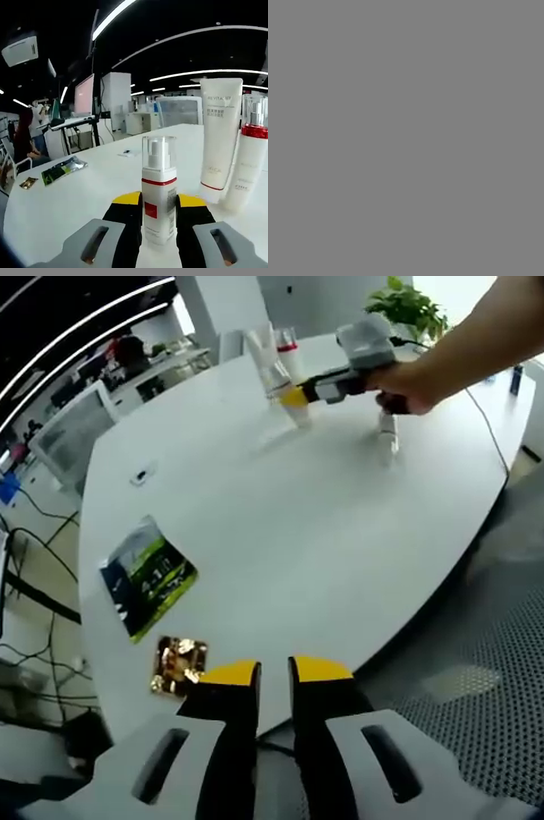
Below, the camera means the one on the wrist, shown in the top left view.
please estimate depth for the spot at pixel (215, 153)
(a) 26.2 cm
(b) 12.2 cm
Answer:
(b)
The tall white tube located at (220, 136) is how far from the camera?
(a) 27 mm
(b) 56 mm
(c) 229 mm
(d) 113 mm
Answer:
(d)
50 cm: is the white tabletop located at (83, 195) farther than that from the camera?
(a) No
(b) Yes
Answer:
(a)
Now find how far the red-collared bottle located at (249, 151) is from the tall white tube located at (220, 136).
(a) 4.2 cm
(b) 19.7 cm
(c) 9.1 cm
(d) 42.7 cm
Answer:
(a)
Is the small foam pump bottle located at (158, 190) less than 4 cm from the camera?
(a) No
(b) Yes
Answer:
(a)
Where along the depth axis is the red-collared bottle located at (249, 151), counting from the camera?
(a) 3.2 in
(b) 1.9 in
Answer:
(a)
